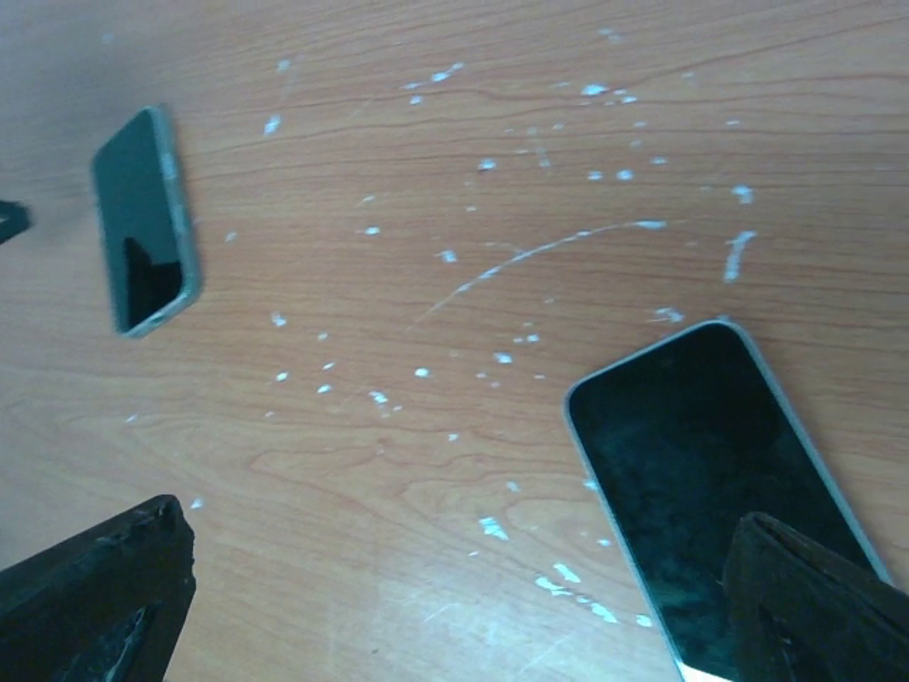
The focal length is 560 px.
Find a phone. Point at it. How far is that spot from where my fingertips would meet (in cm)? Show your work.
Where the fingertips would meet: pixel (462, 527), depth: about 9.6 cm
Phone: pixel (692, 441), depth: about 19.6 cm
Forward = object depth - fingertip depth = 19.6 - 9.6 = 10.0 cm
Right of the fingertips: about 8.3 cm
Down from the fingertips: about 0.4 cm
Total distance = sqrt(forward^2 + right^2 + down^2) = sqrt(10.0^2 + 8.3^2 + 0.4^2) = 13.0 cm
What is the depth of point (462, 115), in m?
0.27
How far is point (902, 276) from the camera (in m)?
0.18
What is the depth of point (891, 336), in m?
0.18
